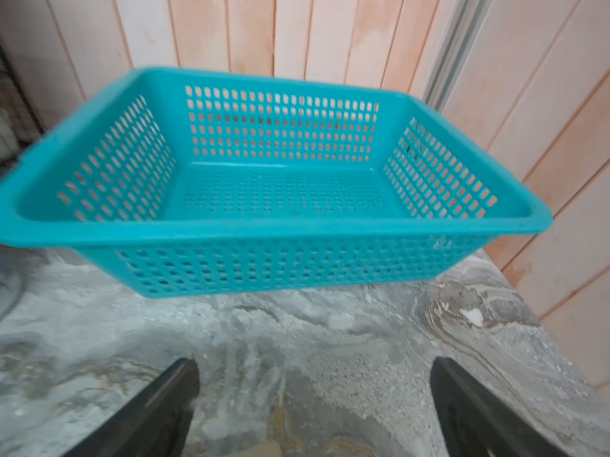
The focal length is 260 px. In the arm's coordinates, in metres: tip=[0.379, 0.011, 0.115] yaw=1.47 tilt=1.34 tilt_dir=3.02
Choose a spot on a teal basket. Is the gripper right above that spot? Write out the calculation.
Teal basket: at (266, 231)
Going straight down, the gripper lands at: (302, 447)
Gap right in the image ≈ -0.032 m
Gap up in the image ≈ 0.069 m
Image right, in the arm's axes = (cos(yaw), sin(yaw)) = (cos(1.47), sin(1.47)) = (0.101, 0.995)
Image up, in the arm's axes = (-sin(yaw), cos(yaw)) = (-0.995, 0.101)
Move = gap right × image right + gap up × image up = -0.032 × (0.101, 0.995) + 0.069 × (-0.995, 0.101) = (-0.072, -0.025) m
Goal = tip + move = (0.379, 0.011) + (-0.072, -0.025) = (0.307, -0.014) m
Length of the move = √((-0.072)² + (-0.025)²) = 0.076 m
Lined up (within 0.02 m)? 0.076 ≥ 0.02, so no
